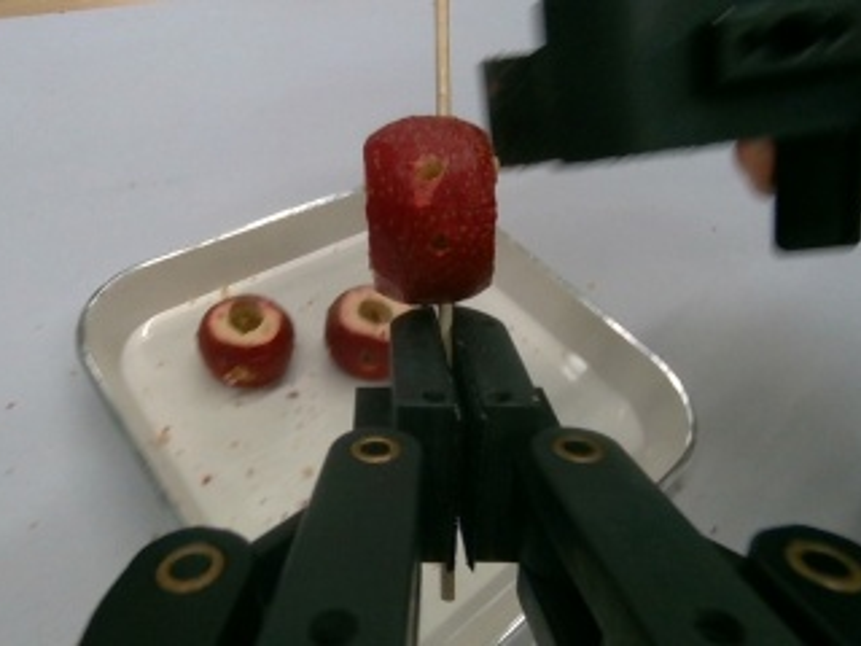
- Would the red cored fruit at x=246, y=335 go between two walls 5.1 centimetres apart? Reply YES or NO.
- YES.
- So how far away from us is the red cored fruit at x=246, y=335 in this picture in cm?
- 17.3 centimetres.
